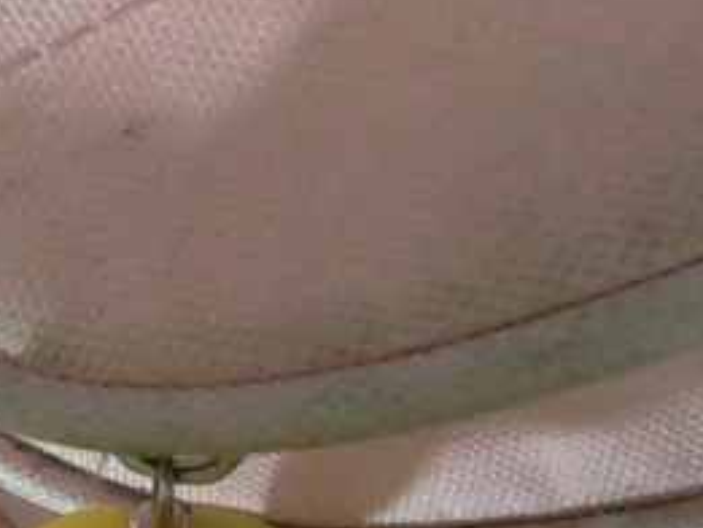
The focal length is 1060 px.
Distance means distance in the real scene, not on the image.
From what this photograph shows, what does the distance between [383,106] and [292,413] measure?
0.03 meters

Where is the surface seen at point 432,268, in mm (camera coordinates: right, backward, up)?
(7, -102, 0)

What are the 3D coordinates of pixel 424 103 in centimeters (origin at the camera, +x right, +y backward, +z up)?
(0.6, -10.1, 1.5)

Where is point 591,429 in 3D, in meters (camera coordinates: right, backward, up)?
(0.023, -0.113, -0.016)

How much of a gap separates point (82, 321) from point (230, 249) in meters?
0.02

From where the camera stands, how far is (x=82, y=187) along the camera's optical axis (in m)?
0.10

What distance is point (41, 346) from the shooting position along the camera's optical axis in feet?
0.33

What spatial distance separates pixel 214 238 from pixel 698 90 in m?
0.05

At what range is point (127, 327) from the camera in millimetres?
101

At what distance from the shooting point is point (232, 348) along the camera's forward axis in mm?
101

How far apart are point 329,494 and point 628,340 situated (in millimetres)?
36

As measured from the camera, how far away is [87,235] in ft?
0.33

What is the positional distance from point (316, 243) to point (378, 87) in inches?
0.62

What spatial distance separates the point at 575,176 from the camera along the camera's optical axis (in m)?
0.10

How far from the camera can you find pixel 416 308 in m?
0.10

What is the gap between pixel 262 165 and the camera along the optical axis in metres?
0.10

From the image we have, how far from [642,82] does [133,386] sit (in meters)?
0.05

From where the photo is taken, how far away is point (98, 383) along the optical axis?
3.93 inches
